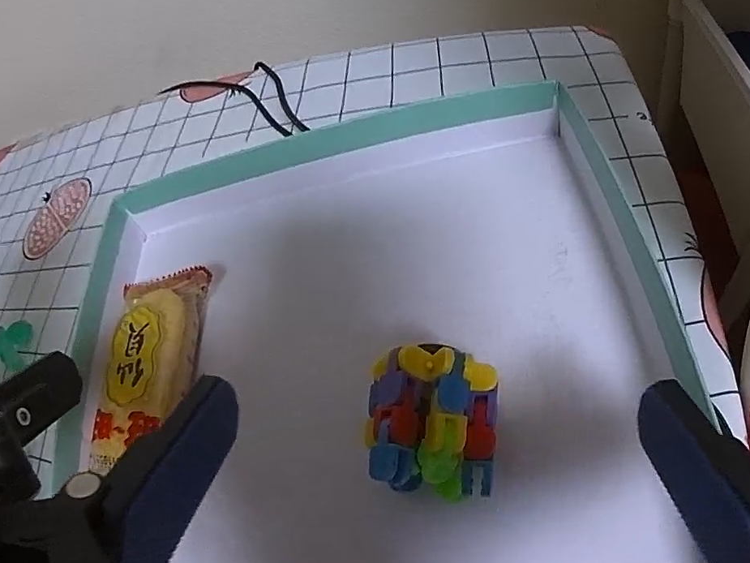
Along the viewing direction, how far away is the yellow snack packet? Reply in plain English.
Relative to the camera, the yellow snack packet sits at a depth of 16.8 cm.
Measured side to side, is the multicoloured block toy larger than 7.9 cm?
Nope
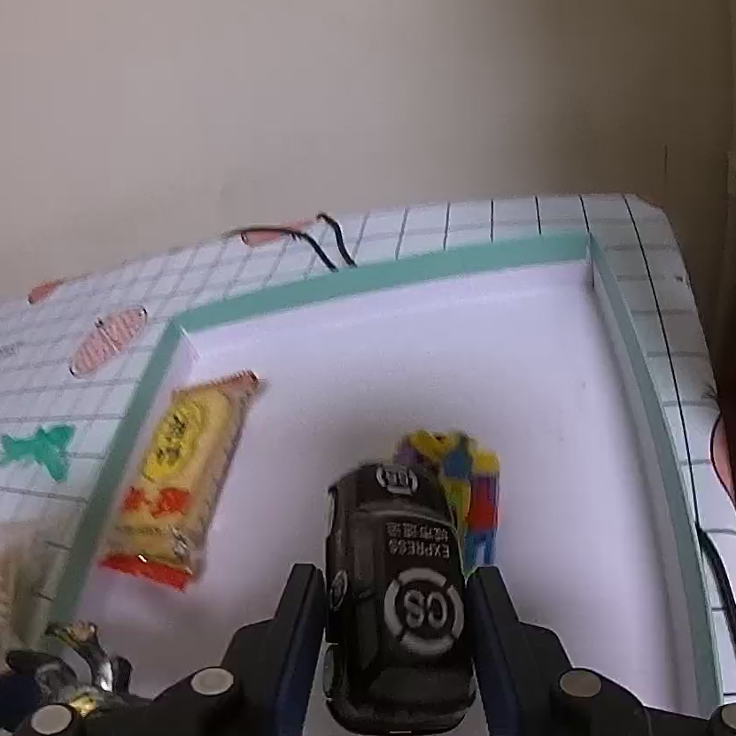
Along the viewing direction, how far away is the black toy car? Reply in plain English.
Relative to the camera, the black toy car sits at a depth of 9.8 cm.
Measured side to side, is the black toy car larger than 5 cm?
Nope
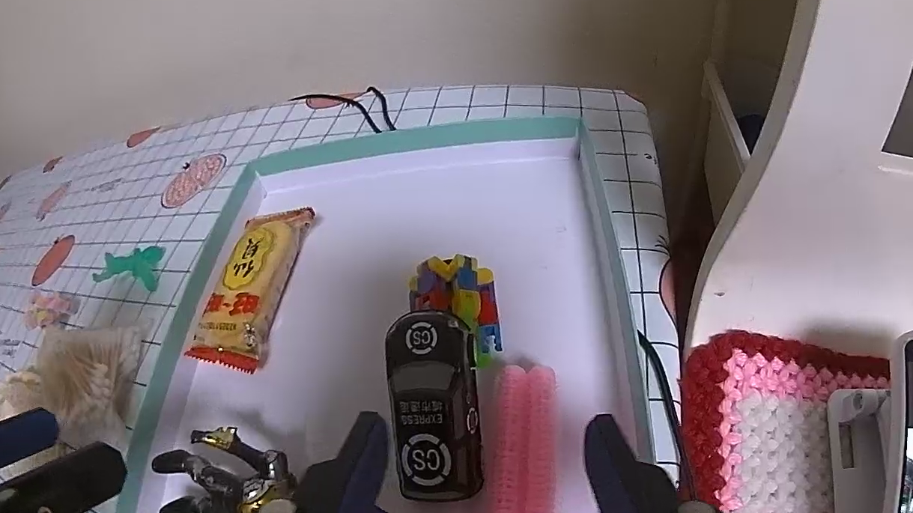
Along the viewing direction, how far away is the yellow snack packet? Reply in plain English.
Relative to the camera, the yellow snack packet sits at a depth of 21.4 cm.
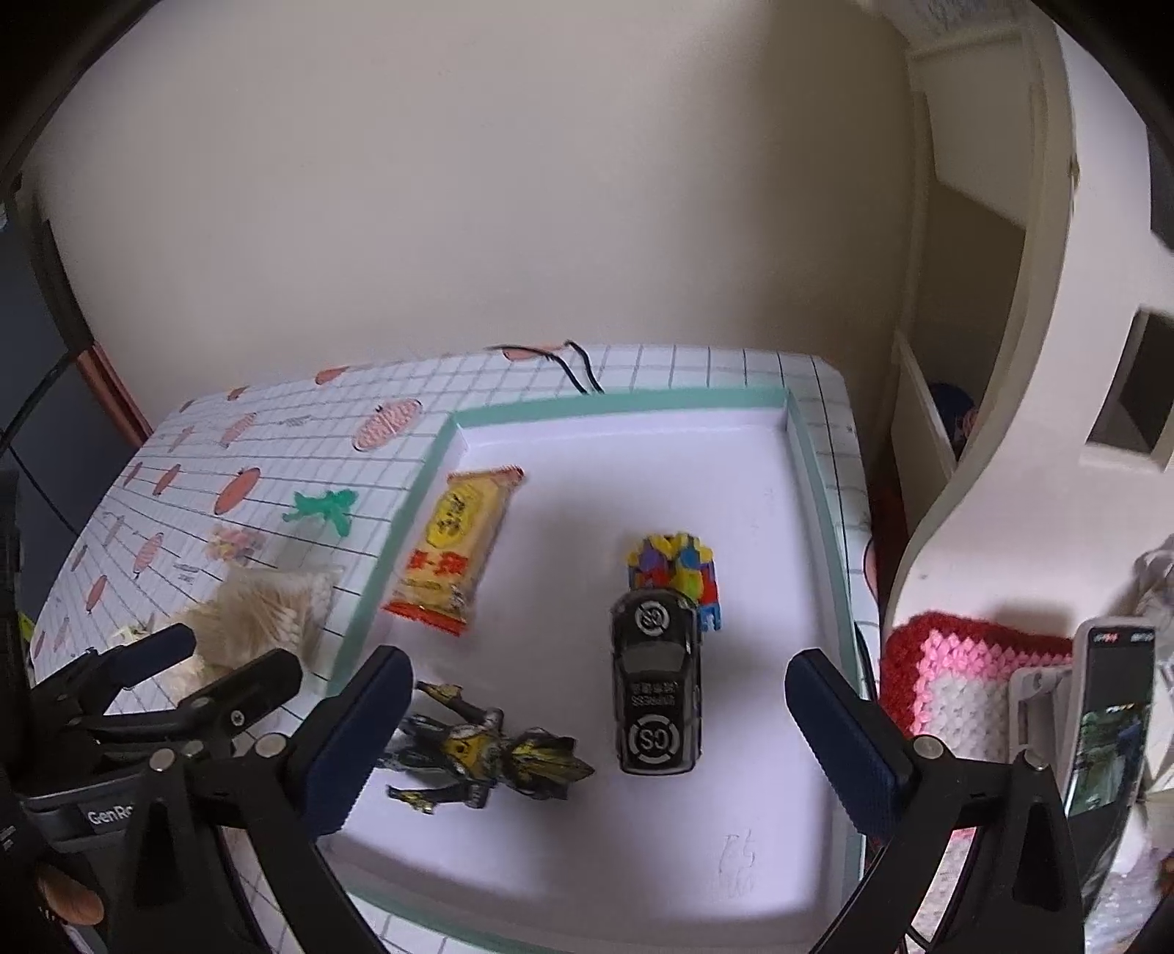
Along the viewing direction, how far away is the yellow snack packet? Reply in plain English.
Relative to the camera, the yellow snack packet sits at a depth of 22.1 cm.
